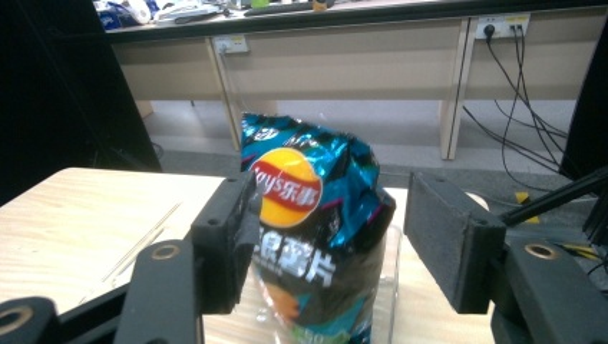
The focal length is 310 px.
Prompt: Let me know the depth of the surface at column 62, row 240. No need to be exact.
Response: Roughly 46 cm

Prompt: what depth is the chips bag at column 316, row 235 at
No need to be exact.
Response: Roughly 21 cm

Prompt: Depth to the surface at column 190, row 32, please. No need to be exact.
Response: Roughly 107 cm

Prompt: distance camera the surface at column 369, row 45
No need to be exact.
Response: Roughly 137 cm

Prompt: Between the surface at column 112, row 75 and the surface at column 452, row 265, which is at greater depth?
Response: The surface at column 112, row 75

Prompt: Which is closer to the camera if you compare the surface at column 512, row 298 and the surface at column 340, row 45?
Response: The surface at column 512, row 298

